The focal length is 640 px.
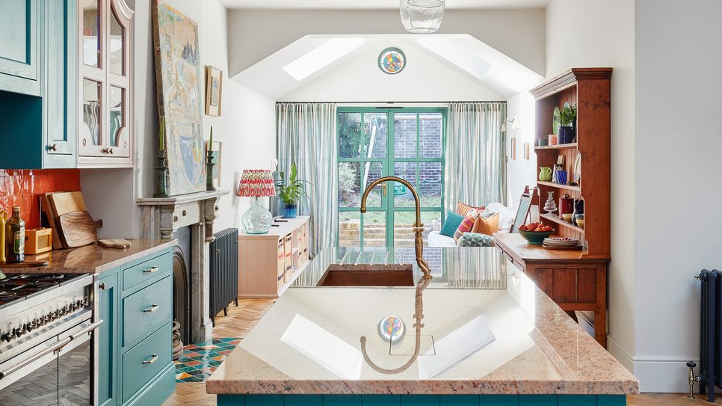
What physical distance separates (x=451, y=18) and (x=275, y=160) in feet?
10.7

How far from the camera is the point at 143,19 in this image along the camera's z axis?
411 cm

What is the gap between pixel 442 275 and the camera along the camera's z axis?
2.68 meters

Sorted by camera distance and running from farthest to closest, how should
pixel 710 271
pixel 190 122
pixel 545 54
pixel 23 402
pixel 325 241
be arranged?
pixel 325 241
pixel 545 54
pixel 190 122
pixel 710 271
pixel 23 402

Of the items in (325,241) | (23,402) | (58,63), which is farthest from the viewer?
(325,241)

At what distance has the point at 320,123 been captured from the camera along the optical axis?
8983 mm

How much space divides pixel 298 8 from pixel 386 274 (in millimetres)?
3953

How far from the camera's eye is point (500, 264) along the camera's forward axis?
9.95ft

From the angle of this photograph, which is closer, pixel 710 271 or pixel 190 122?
pixel 710 271

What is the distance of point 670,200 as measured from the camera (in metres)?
3.77

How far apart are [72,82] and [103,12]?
542 millimetres

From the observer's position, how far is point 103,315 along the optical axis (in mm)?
3041

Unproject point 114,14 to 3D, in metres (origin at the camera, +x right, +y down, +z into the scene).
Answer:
(-1.37, -1.05, 3.65)

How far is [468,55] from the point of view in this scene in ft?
25.4

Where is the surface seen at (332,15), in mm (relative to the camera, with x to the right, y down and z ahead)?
(-273, -1808, 6228)

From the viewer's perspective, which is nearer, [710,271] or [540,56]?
[710,271]

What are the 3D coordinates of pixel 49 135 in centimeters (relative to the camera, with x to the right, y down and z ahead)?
(-140, -30, 298)

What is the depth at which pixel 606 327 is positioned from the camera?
4.35 metres

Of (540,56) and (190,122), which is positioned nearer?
(190,122)

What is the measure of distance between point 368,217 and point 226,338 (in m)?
4.45

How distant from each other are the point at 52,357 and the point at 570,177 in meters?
3.95

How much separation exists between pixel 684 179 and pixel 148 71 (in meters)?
3.41

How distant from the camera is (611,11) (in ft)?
13.8
